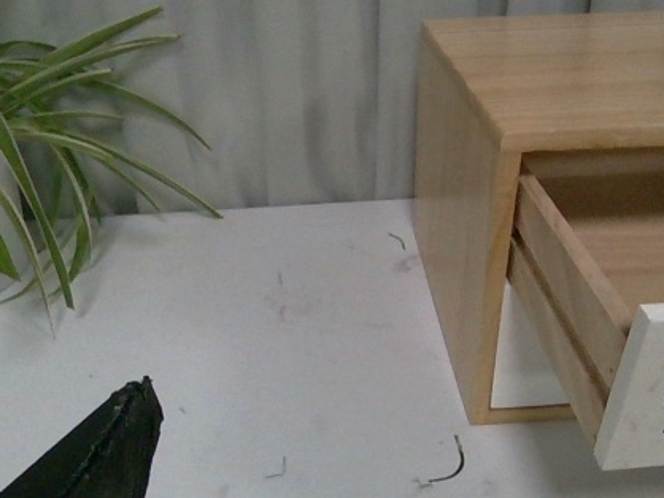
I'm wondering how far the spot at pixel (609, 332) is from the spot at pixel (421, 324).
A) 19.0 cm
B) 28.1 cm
B) 28.1 cm
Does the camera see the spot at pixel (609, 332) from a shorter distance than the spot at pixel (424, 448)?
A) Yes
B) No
A) Yes
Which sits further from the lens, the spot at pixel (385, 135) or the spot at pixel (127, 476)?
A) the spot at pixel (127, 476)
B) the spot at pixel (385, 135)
B) the spot at pixel (385, 135)
